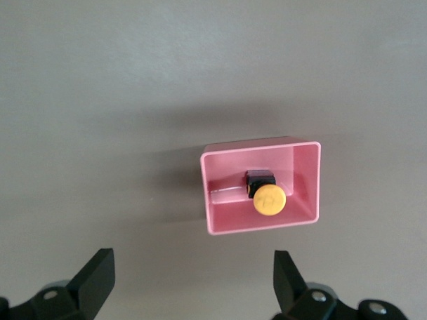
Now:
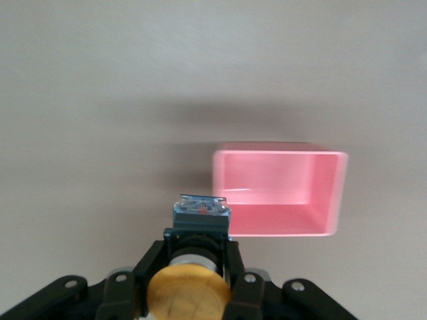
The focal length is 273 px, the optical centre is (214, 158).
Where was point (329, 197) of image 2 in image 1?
[311, 185]
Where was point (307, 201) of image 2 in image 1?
[291, 192]
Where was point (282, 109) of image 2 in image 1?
[259, 107]
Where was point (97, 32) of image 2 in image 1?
[74, 54]
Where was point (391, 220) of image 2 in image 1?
[374, 200]
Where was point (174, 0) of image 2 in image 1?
[145, 16]
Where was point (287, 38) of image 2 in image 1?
[255, 41]
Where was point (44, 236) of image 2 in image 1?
[44, 254]
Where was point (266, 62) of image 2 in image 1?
[238, 65]
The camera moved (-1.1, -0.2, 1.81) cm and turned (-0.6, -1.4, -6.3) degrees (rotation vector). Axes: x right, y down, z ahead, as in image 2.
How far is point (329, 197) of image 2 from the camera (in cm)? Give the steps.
Match in image 1: (311, 185)
Lens distortion: small
Without the rotation = (311, 185) rotated by (0.6, 1.4, 6.3) degrees = (315, 193)
Shift in x = 315 - 329 = -14 px
Pixels from centre = 315 - 214 = 101 px
Depth = (focal length · move right - pixels from centre · move ahead) / shift = (273 · (-1.1) - 101 · 1.81) / (-14) = (-300.3 - 182.81) / (-14) = -483.11 / (-14) = 34.5 cm
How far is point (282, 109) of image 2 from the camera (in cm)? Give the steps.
Match in image 1: (259, 107)
Lens distortion: small
Without the rotation = (259, 107) rotated by (0.6, 1.4, 6.3) degrees = (271, 109)
Shift in x = 271 - 282 = -11 px
Pixels from centre = 271 - 214 = 57 px
Depth = (focal length · move right - pixels from centre · move ahead) / shift = (273 · (-1.1) - 57 · 1.81) / (-11) = (-300.3 - 103.17) / (-11) = -403.47 / (-11) = 36.7 cm
